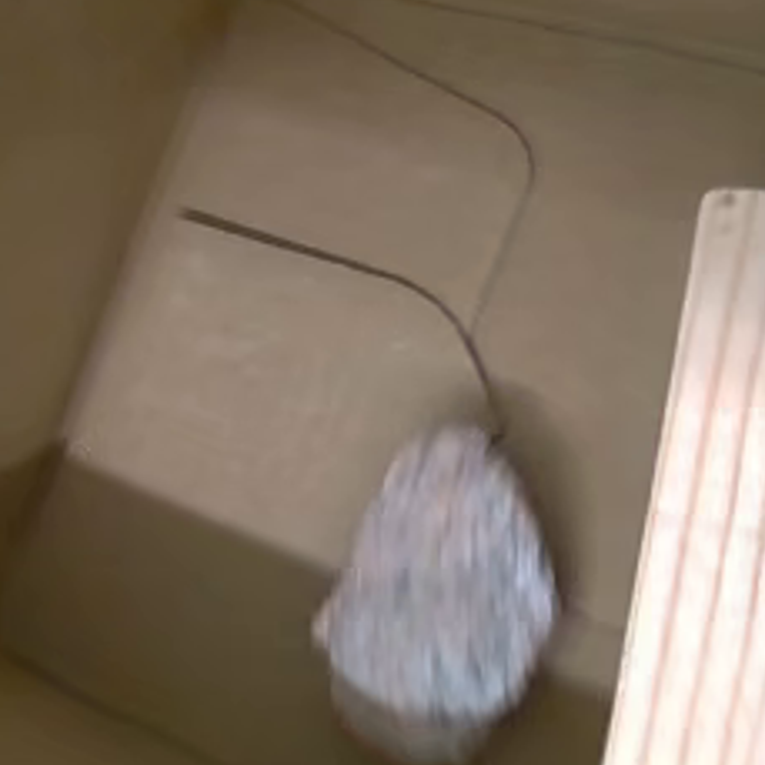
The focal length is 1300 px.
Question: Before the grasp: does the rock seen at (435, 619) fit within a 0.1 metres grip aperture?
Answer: Yes

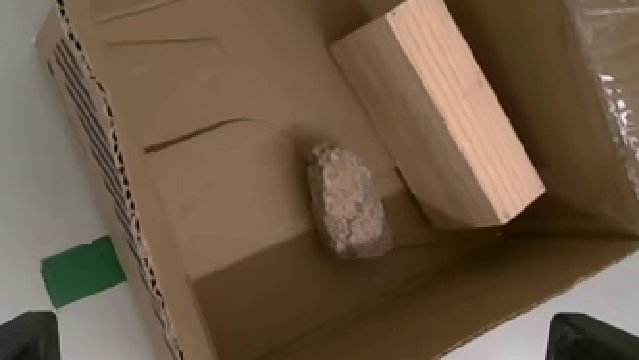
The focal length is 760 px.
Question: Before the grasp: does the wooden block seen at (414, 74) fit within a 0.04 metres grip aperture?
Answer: No

